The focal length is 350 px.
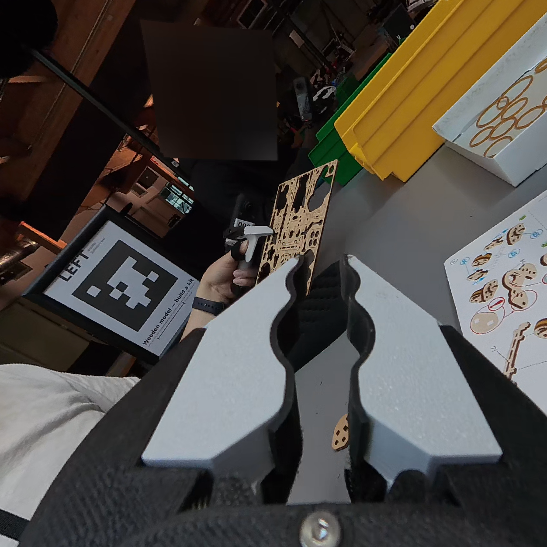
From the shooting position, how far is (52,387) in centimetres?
43.6

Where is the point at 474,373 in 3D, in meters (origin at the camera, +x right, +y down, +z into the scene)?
(0.046, 0.023, 0.073)

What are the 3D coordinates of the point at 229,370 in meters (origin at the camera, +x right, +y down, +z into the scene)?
(-0.009, 0.023, 0.084)

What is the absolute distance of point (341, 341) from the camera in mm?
335

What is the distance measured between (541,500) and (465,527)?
1.7cm

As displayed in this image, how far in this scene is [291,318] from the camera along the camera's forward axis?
105 millimetres

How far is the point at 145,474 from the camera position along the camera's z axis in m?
0.064

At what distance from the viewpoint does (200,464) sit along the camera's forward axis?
6.4cm

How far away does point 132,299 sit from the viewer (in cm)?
85.6

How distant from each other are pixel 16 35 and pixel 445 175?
195.0cm

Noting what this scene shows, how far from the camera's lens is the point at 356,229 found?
0.501 meters

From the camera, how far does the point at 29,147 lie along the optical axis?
5470 millimetres

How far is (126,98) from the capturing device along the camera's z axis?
198.86 inches

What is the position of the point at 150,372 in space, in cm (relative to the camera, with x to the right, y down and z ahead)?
(-2.7, 2.3, 8.6)

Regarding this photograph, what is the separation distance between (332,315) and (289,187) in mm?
275

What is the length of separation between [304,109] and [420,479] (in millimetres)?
1235
